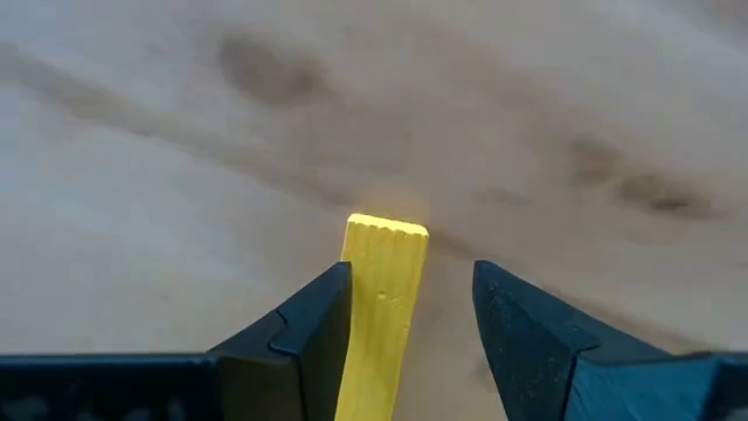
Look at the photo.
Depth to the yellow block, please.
10.9 cm.

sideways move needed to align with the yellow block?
Left 0.9 cm.

